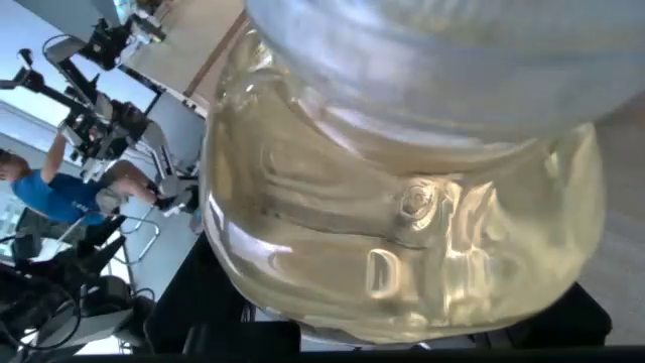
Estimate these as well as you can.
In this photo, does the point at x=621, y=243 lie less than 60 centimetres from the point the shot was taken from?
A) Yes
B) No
A
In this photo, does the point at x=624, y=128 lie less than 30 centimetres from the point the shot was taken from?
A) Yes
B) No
B
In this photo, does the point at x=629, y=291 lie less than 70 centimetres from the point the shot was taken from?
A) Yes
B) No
A
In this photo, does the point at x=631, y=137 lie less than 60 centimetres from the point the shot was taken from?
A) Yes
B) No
A
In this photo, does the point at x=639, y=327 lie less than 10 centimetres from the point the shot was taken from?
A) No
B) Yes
A
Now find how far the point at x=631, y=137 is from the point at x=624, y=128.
1.4 centimetres
